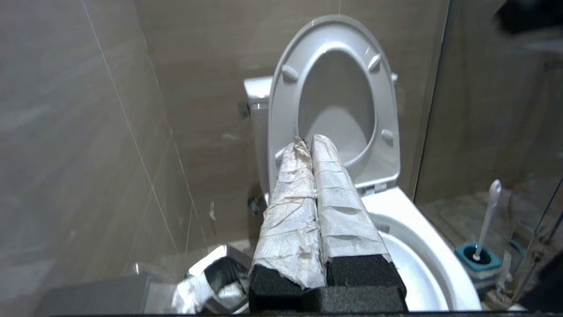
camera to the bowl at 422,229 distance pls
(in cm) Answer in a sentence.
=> The z-distance from the camera to the bowl at 422,229 is 70.0 cm.
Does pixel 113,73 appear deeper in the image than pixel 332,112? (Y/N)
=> N
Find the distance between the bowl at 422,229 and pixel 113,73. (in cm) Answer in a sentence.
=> In the real scene, the bowl at 422,229 and pixel 113,73 are separated by 76.3 cm, point to point.
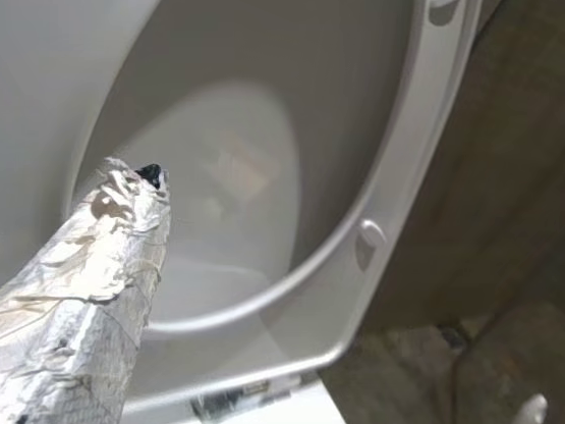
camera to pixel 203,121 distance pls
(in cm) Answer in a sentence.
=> The z-distance from the camera to pixel 203,121 is 41.5 cm.
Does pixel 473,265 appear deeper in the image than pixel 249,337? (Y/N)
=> Y
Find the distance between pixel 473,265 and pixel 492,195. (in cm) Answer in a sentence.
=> In the real scene, pixel 473,265 and pixel 492,195 are separated by 17.8 cm, point to point.
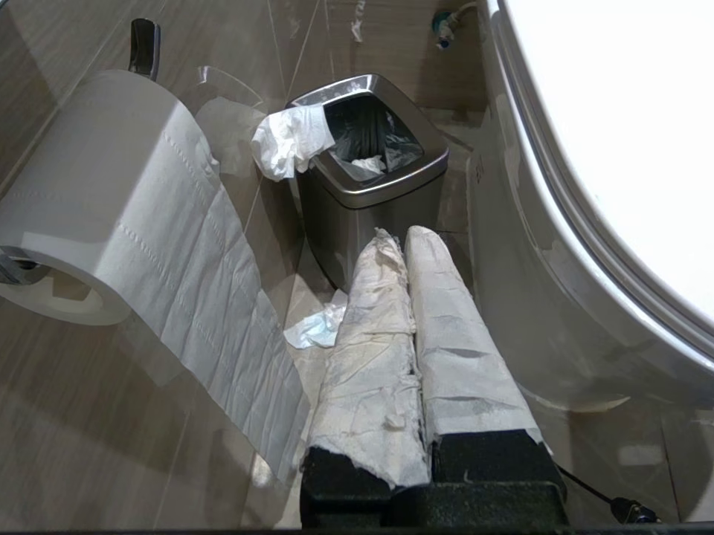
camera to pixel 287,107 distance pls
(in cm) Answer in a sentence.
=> The z-distance from the camera to pixel 287,107 is 66.2 cm.
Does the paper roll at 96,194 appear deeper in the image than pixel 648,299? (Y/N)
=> N
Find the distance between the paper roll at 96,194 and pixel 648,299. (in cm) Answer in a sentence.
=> In the real scene, the paper roll at 96,194 and pixel 648,299 are separated by 35.7 cm, point to point.
